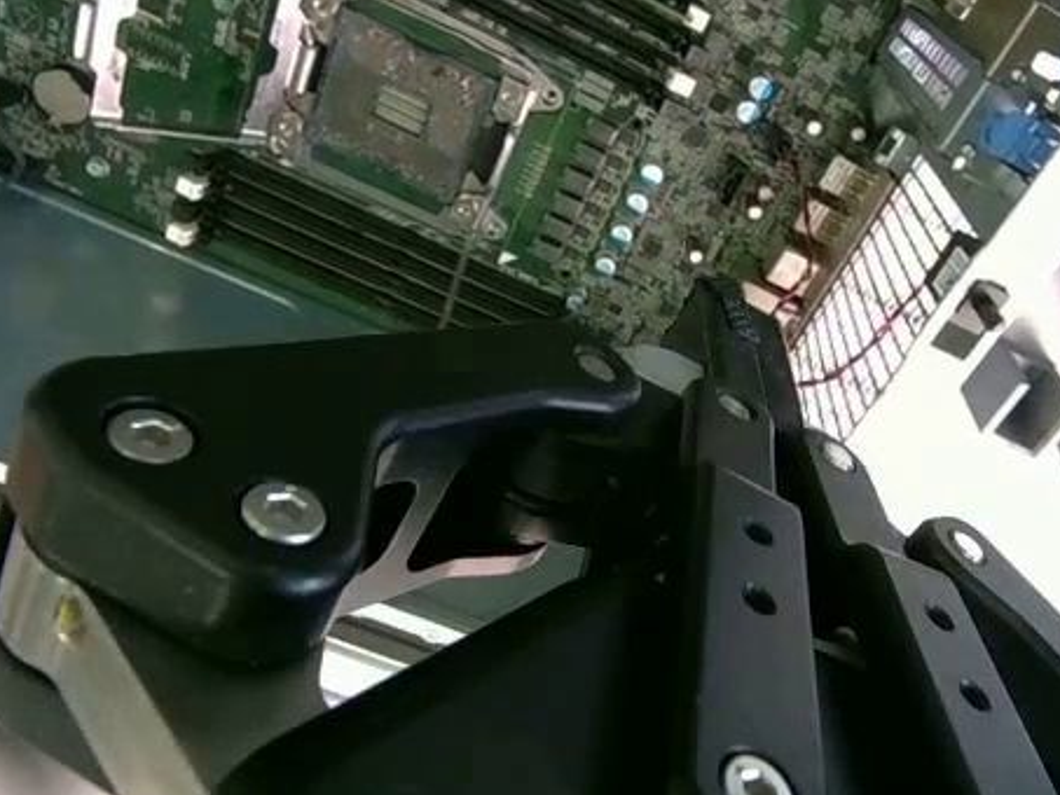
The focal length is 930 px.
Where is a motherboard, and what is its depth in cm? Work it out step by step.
Location: (422, 87)
Edges: (8, 94), (871, 94)
Apparent span = 871 - 8 = 863 px
True span ≈ 31.6 cm
Distance = focal length × true span / apparent span = 930 × 31.6 / 863 = 34.1 cm
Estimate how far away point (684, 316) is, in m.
0.16
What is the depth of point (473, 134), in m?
0.34
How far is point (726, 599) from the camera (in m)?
0.08
